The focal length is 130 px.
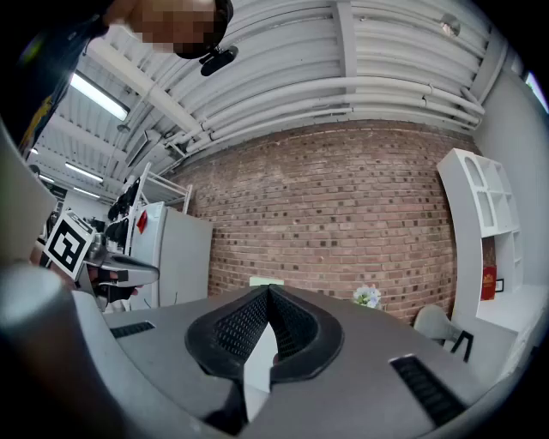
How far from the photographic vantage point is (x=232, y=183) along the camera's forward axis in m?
1.289

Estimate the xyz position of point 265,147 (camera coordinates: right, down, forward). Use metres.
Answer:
(-0.093, -0.758, 1.260)

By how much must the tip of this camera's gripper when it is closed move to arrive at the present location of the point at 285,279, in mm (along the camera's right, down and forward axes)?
(87, 400, 800)

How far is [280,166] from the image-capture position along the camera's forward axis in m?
1.140

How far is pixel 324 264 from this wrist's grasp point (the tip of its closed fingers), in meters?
0.859

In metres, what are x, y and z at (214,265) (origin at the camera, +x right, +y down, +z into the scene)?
(-0.582, 0.449, 1.146)

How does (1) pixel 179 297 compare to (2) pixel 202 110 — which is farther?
(2) pixel 202 110

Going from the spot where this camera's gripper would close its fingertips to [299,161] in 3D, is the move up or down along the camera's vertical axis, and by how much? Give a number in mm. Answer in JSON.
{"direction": "up", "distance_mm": 564}

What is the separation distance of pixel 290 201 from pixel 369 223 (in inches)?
24.13

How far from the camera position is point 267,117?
1077 millimetres

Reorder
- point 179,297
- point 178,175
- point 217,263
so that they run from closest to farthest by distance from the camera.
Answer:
1. point 179,297
2. point 217,263
3. point 178,175

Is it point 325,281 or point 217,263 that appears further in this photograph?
point 217,263

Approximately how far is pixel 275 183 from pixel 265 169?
8.07 inches

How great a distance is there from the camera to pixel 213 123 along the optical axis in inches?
43.43

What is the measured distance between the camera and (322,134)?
3.517 feet

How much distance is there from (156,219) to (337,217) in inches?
49.00

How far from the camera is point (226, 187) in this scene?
1.309 meters

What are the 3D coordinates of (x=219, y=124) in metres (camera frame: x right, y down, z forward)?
(-0.609, -1.041, 1.182)

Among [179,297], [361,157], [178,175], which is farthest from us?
[178,175]

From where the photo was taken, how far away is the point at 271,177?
114.3 cm

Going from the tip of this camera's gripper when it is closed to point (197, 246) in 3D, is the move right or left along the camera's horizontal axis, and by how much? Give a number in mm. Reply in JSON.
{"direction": "left", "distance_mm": 636}

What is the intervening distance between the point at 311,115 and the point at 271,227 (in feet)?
3.645

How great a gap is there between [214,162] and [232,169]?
0.380 meters

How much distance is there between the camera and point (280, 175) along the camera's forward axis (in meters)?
1.119

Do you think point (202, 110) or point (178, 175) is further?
point (178, 175)

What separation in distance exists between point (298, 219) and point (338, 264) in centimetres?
43.4

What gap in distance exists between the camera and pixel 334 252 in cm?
83.6
